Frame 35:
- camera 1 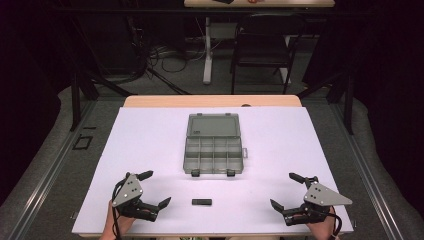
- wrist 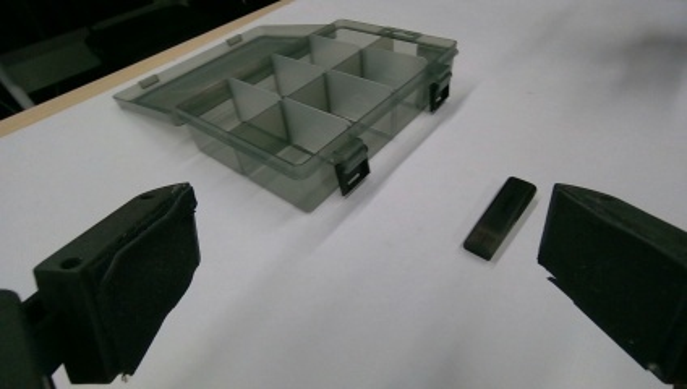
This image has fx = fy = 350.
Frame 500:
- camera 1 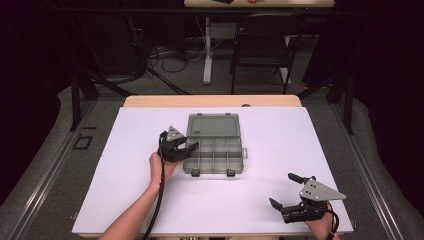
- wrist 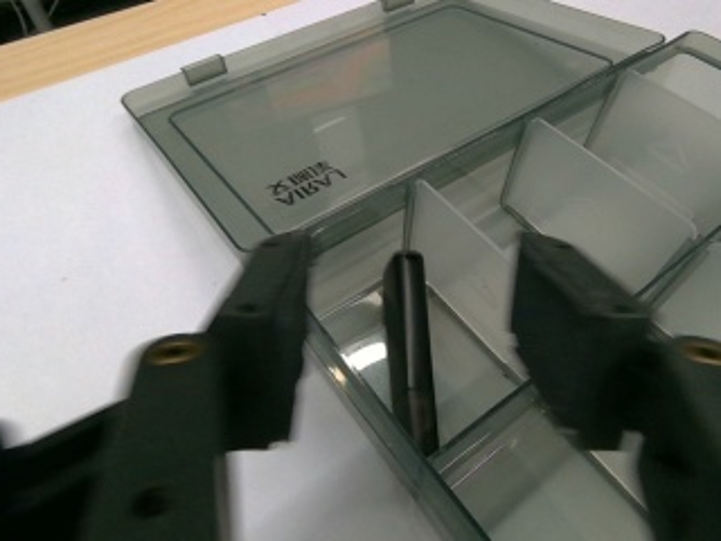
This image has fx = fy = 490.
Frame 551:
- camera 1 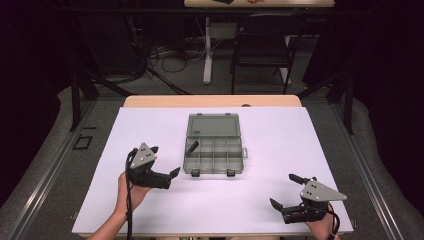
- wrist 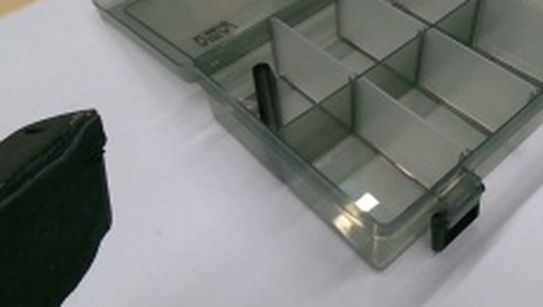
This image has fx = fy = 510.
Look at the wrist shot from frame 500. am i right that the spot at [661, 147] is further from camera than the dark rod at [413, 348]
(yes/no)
Yes

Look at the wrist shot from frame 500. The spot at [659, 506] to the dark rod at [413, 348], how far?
5.1 cm

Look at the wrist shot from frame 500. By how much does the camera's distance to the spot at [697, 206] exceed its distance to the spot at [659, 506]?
10.4 cm

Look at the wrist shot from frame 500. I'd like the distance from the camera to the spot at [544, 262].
8.4 cm

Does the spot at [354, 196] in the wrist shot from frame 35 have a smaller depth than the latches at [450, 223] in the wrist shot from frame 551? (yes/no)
No

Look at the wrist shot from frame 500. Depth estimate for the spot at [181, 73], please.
23.0 cm

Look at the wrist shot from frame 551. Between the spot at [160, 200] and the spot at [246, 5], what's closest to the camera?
The spot at [160, 200]

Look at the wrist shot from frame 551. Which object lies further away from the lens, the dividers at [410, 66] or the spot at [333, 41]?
The spot at [333, 41]

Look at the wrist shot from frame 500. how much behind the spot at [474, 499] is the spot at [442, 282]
2.7 cm

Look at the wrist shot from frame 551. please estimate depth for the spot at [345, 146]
25.4 cm

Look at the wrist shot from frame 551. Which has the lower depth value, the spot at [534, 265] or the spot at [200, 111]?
The spot at [534, 265]

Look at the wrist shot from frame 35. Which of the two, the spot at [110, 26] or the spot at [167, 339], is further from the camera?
The spot at [110, 26]

